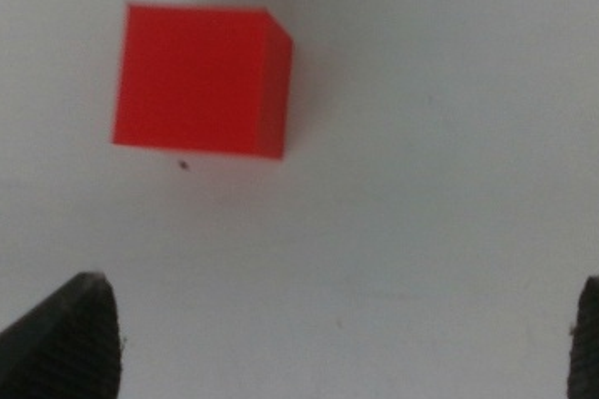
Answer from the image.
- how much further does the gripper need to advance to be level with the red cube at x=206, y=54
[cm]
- 14.7 cm
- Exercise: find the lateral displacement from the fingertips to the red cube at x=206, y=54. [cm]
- 4.1 cm left
